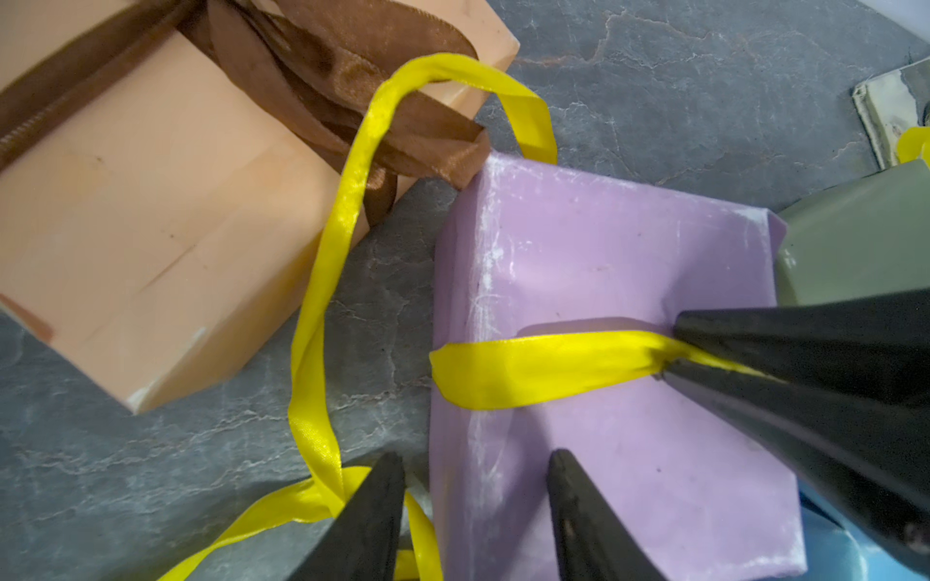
Which way along the image's horizontal axis does the tan-orange box at (151, 226) need to go to meet the yellow ribbon at (529, 369)? Reply with left or right.
Options: left | right
right
On the screen, which way vertically is the tan-orange box at (151, 226) from the yellow ribbon at (529, 369)? Up or down?
Options: up | down
up
Is the gripper's fingertip position past the tan-orange box at (151, 226) after moving 0.9 cm forward?
Options: No | Yes
No
